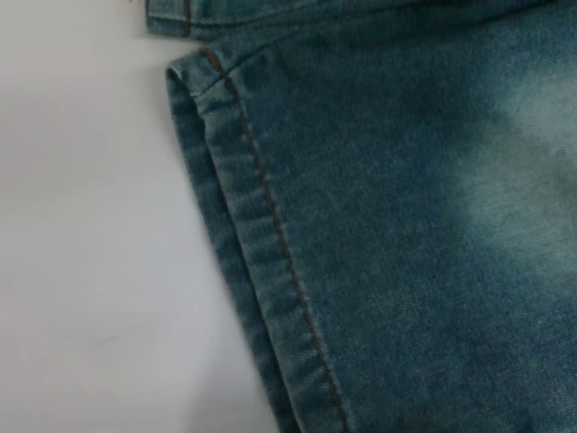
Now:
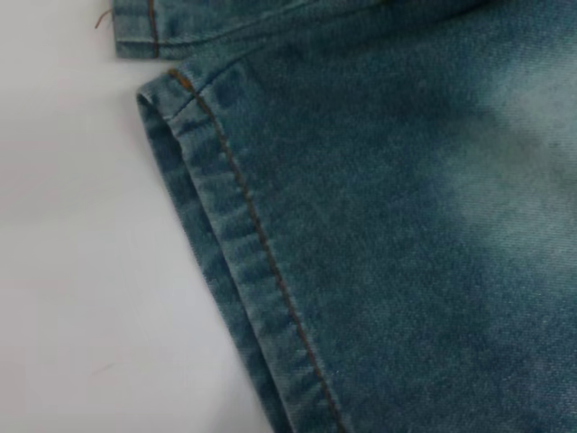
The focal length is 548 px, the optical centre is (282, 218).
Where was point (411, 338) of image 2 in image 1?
[413, 329]
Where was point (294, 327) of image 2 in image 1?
[301, 310]
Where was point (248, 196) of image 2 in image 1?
[265, 179]
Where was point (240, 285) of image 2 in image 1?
[251, 266]
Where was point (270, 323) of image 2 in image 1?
[277, 305]
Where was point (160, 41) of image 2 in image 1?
[192, 20]
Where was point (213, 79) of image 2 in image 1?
[241, 62]
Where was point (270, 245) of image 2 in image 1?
[283, 229]
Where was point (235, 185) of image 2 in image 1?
[254, 167]
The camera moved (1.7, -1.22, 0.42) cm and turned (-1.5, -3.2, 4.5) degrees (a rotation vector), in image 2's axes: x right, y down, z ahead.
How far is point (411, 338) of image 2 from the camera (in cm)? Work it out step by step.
In image 1: (413, 329)
Lens distortion: small
Corrected for the turn = (413, 329) rotated by (1.5, 3.2, -4.5) degrees = (453, 304)
Disparity in x = 453 − 411 = 42 px
Pixels from centre = 453 − 282 = 171 px
Depth = (focal length × move right − pixels from centre × move ahead) ÷ disparity = (548 × 1.7 − 171 × 0.42) ÷ 42 = (931.6 − 71.82) ÷ 42 = 859.78 ÷ 42 = 20.5 cm
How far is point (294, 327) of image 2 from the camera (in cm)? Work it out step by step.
In image 1: (301, 310)
Lens distortion: small
Corrected for the turn = (301, 310) rotated by (1.5, 3.2, -4.5) degrees = (338, 293)
Disparity in x = 338 − 294 = 44 px
Pixels from centre = 338 − 282 = 56 px
Depth = (focal length × move right − pixels from centre × move ahead) ÷ disparity = (548 × 1.7 − 56 × 0.42) ÷ 44 = (931.6 − 23.52) ÷ 44 = 908.08 ÷ 44 = 20.6 cm
